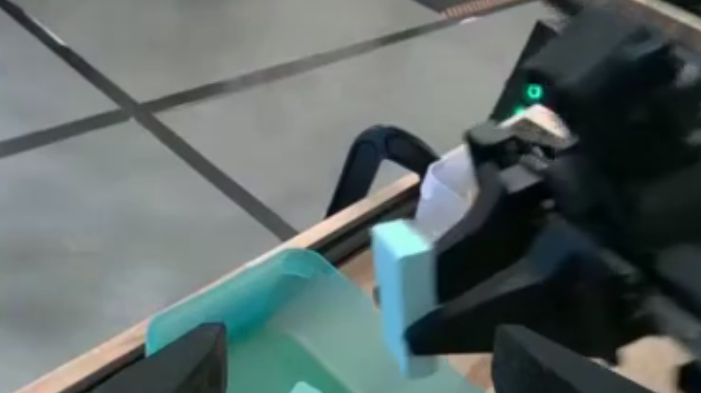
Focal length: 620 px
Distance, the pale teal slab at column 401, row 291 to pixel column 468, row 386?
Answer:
~11.4 cm
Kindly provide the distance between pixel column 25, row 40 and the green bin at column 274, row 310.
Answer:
~222.5 cm
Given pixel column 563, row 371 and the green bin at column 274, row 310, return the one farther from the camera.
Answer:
The green bin at column 274, row 310
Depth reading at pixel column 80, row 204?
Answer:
~162.2 cm
